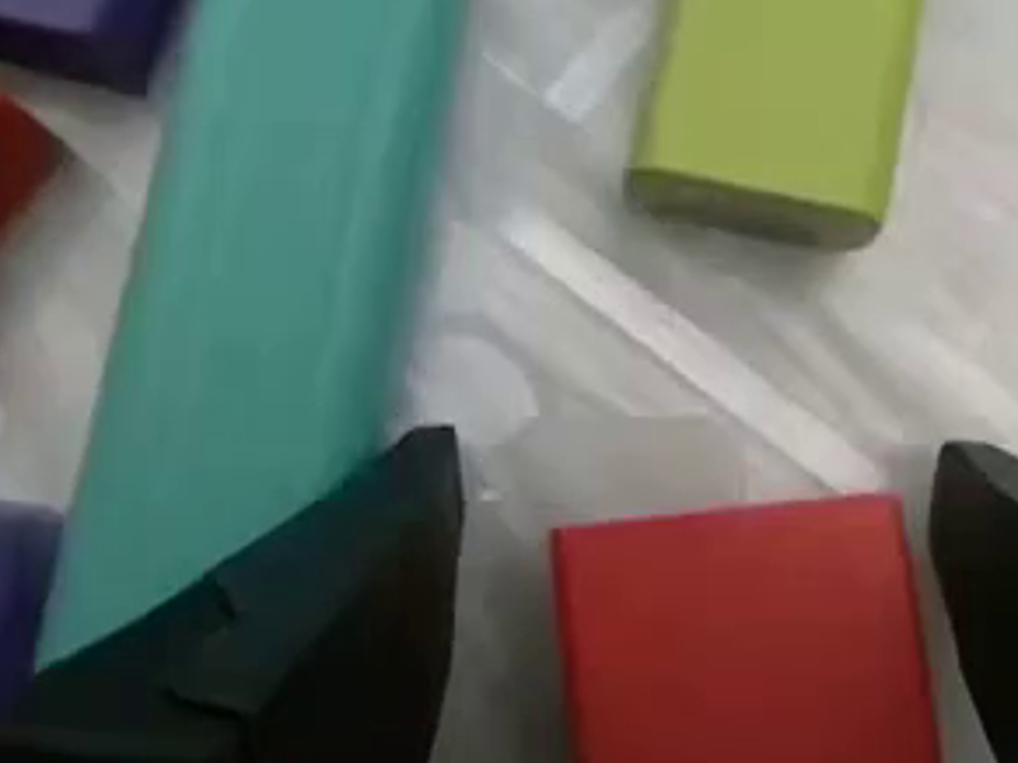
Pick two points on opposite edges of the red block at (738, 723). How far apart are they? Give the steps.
True span: about 3.0 cm
Endpoints: (572, 743), (930, 702)
Span in pixels = sqrt((930 - 572)^2 + (743 - 702)^2) = 360 px
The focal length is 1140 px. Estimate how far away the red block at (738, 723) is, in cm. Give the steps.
Distance from the camera = focal length * true span / span in pixels = 1140 * 3.0 / 360 = 9.5 cm
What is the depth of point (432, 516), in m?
0.09
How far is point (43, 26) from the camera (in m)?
0.11
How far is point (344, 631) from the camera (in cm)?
7.1
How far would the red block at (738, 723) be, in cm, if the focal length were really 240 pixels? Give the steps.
Distance from the camera = focal length * true span / span in pixels = 240 * 3.0 / 360 = 2.0 cm
